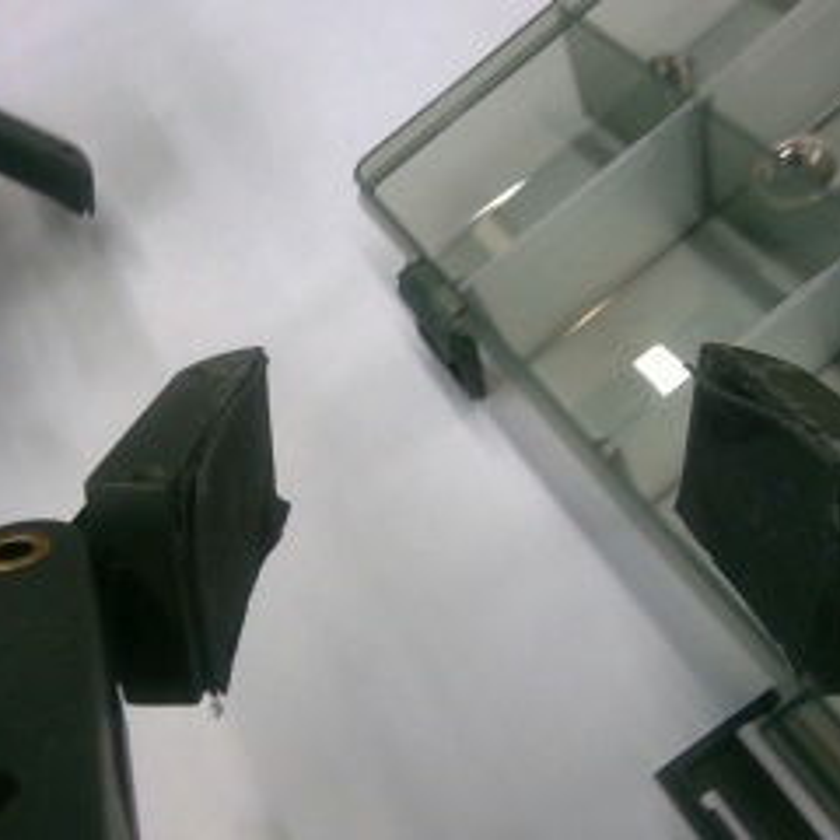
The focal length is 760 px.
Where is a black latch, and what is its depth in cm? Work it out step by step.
Position in the image: (446, 334)
Endpoints: (414, 261), (482, 398)
Size in the image = sqrt((482 - 414)^2 + (398 - 261)^2) = 153 px
Physical size ≈ 3.8 cm
Depth = focal length * physical size / size in the image = 760 * 3.8 / 153 = 18.9 cm
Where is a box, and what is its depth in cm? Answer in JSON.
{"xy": [740, 295], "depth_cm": 18.1}
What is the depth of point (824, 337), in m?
0.155
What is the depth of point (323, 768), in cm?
17.4
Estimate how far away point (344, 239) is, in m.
0.235
